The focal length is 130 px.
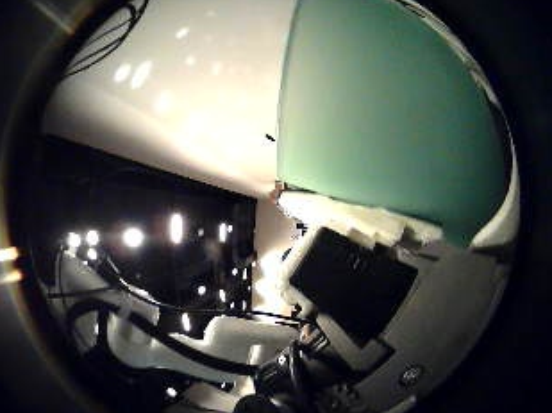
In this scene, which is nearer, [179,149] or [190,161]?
[179,149]

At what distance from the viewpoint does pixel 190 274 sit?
10.052ft

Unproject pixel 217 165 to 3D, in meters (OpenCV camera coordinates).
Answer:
(-0.950, -0.657, 2.039)

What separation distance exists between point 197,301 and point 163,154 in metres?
3.922

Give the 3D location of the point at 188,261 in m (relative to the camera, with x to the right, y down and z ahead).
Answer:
(-2.282, 1.473, 3.062)

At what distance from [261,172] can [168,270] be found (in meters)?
3.072

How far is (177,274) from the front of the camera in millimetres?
2702

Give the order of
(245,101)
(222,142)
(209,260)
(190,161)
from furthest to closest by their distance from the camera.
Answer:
(209,260) > (190,161) > (222,142) > (245,101)

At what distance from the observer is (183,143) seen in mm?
1342

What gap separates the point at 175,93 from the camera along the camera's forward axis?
623 mm

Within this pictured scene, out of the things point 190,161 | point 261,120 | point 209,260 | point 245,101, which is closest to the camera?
point 245,101

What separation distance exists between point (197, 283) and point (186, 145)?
366.6 cm

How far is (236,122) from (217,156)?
0.808 meters

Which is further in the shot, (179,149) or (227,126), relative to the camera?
(179,149)

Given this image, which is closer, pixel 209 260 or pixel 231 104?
pixel 231 104

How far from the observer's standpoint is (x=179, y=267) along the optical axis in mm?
2779

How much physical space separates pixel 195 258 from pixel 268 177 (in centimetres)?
294.1

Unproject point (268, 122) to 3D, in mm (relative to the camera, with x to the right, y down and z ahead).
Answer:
(-62, -729, 1065)

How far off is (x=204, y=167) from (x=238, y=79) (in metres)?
1.802

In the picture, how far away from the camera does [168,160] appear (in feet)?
5.676

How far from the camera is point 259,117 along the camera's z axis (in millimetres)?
992

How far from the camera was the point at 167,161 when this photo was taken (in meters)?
1.778

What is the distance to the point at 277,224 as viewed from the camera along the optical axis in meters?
5.288
